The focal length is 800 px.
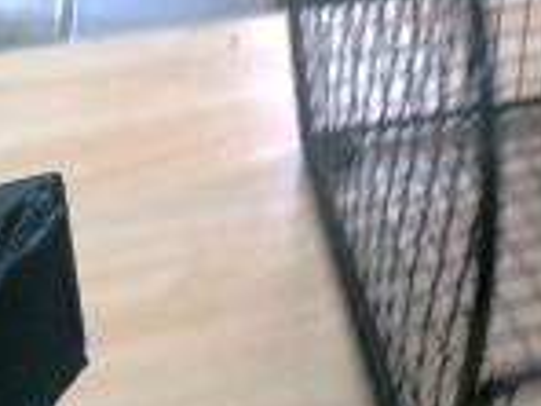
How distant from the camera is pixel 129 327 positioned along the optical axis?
0.916 feet

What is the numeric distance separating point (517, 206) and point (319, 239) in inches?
3.09

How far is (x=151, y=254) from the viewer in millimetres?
307

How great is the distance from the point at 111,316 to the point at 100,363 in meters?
0.020

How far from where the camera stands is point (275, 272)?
0.291 meters

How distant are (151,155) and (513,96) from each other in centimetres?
16.6

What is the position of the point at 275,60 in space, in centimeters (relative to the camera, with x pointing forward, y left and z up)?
(40.3, -0.4, 7.2)

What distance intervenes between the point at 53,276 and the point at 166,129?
0.940ft

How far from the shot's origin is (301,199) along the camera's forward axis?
32.1cm

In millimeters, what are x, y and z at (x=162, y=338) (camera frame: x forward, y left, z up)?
(274, 35, -45)

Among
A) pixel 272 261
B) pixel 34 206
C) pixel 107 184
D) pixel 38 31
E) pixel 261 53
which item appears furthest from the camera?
pixel 38 31

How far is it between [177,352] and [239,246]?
0.051m

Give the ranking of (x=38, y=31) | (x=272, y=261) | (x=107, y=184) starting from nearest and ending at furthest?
(x=272, y=261) → (x=107, y=184) → (x=38, y=31)

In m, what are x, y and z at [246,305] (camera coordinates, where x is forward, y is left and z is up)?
(0.280, 0.007, -0.035)

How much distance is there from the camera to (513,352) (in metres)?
0.251

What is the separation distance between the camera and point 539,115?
34.4 cm

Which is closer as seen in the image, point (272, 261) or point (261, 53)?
point (272, 261)

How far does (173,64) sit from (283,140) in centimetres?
9.1

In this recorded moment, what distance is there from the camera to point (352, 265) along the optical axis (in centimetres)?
27.8

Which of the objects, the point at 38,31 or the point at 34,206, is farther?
the point at 38,31

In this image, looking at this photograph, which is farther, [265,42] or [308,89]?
[265,42]

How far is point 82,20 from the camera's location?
1.841 metres

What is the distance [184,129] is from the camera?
14.37 inches
